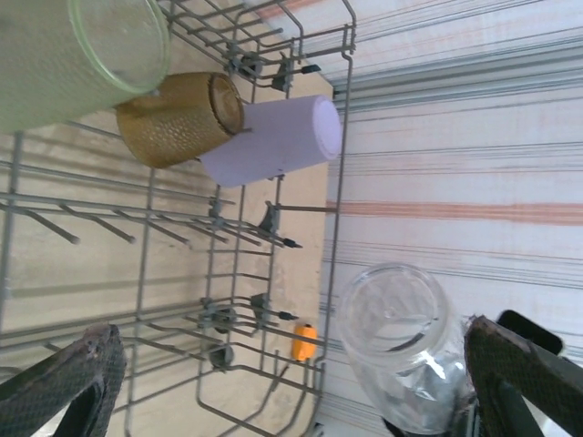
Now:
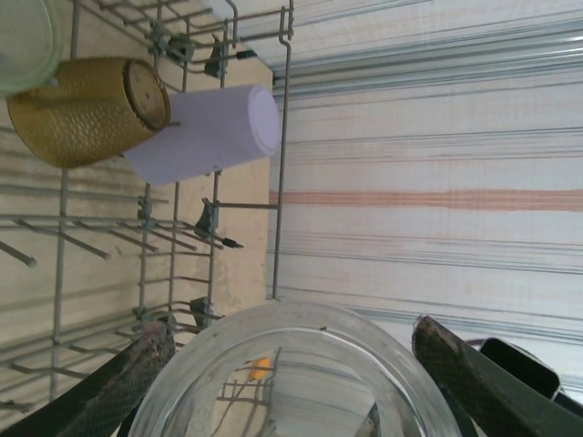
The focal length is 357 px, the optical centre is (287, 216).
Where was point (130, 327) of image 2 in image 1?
[198, 314]
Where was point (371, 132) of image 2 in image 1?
[430, 144]
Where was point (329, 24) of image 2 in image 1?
[389, 39]
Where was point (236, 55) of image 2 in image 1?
[301, 70]
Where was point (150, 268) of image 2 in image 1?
[217, 263]
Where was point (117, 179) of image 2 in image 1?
[191, 182]
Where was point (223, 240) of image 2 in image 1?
[284, 240]
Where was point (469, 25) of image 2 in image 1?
[538, 32]
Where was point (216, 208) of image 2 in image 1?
[278, 211]
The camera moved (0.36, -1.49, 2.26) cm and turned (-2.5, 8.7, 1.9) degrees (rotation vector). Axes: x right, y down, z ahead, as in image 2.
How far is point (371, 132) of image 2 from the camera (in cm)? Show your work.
Match in image 1: (430, 144)
Lens distortion: small
Corrected for the turn = (430, 144) rotated by (2.5, -8.7, -1.9) degrees = (369, 128)
Disparity in y = 128 - 132 = -4 px, too small to triangulate
Estimated depth ≈ 70.2 cm
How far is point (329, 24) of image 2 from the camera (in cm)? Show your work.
Match in image 1: (389, 39)
Lens distortion: small
Corrected for the turn = (389, 39) rotated by (2.5, -8.7, -1.9) degrees = (328, 22)
Disparity in y = 22 - 24 = -2 px, too small to triangulate
Estimated depth ≈ 57.5 cm
